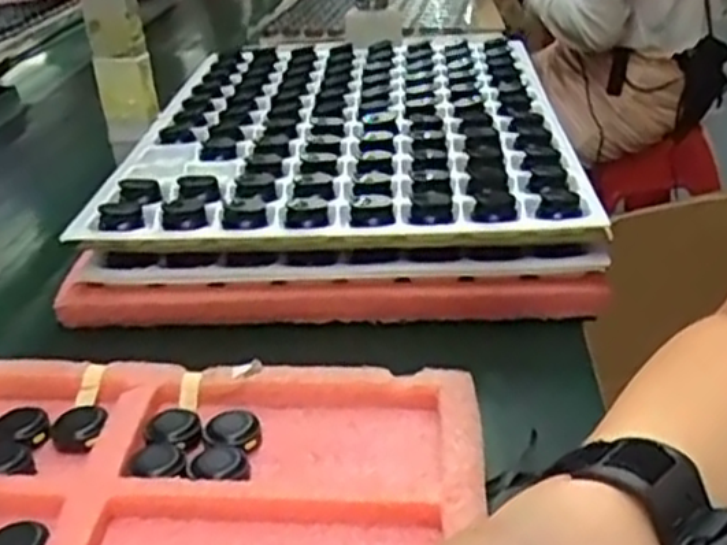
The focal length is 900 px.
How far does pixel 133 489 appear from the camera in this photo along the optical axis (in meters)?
0.439

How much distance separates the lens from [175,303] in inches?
24.30

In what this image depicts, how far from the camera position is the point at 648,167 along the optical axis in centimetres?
161.2

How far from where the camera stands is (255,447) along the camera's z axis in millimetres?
481

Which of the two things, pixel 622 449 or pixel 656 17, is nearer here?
pixel 622 449

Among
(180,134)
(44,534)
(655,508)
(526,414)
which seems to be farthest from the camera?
(180,134)

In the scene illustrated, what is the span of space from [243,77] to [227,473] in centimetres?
56.1

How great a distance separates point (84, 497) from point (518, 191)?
35.8cm

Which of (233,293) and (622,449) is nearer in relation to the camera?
(622,449)

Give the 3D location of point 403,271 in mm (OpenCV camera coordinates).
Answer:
(27, 0, 604)

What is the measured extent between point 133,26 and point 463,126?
1.043 ft

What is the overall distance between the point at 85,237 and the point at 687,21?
119.2 cm

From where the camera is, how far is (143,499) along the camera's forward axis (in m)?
0.432

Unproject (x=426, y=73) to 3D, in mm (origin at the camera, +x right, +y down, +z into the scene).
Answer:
(63, -201, 910)

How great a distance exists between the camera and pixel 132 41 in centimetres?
81.5

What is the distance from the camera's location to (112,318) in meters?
0.626

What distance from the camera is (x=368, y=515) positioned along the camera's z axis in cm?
42.4

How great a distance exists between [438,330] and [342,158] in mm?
178

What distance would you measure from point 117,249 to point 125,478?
20.7 cm

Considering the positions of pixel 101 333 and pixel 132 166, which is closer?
pixel 101 333

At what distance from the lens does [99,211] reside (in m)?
0.610

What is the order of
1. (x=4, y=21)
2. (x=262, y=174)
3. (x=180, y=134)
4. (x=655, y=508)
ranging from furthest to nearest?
(x=4, y=21) > (x=180, y=134) > (x=262, y=174) > (x=655, y=508)

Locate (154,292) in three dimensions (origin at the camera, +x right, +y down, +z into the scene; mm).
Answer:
(-143, 14, 616)
